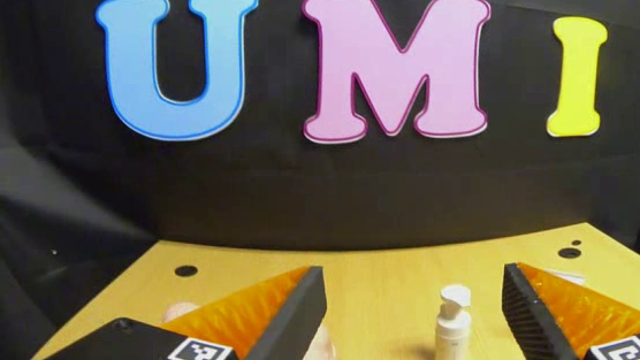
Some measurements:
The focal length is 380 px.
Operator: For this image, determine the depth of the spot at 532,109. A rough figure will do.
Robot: about 67 cm
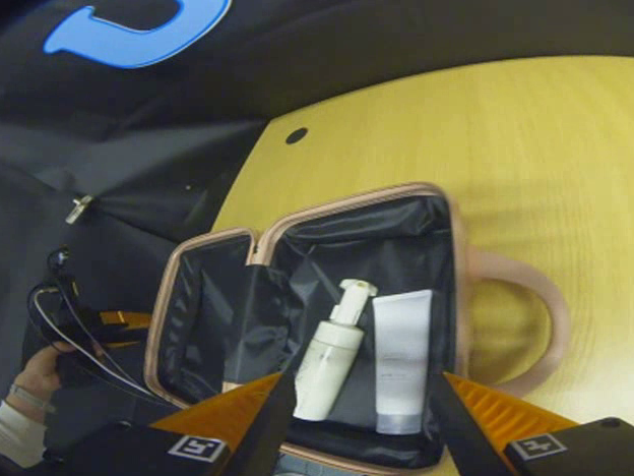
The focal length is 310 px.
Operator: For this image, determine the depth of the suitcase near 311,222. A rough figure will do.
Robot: about 33 cm
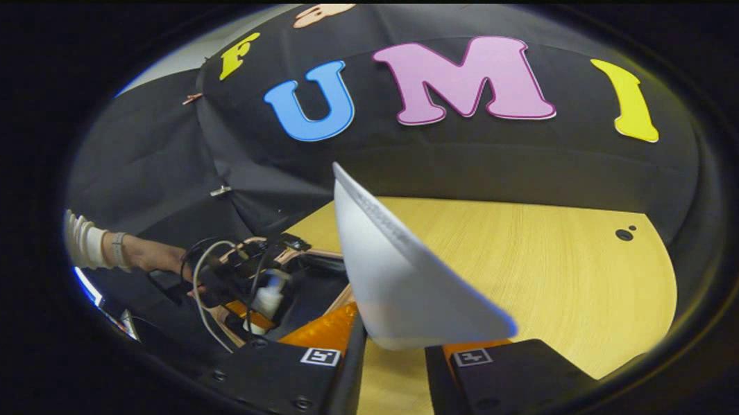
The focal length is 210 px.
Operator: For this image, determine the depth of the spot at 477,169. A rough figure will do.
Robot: about 48 cm
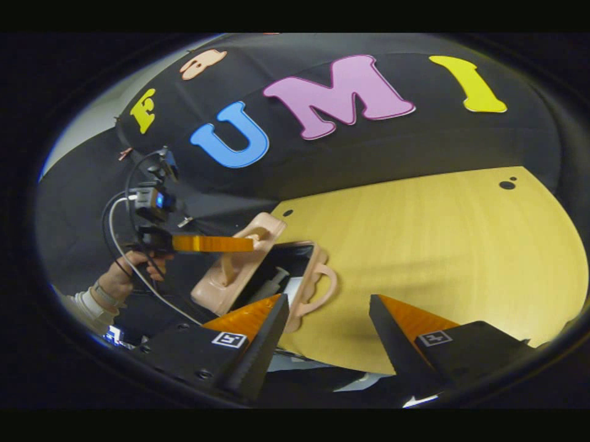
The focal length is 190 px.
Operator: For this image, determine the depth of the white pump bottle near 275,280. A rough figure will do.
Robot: about 49 cm
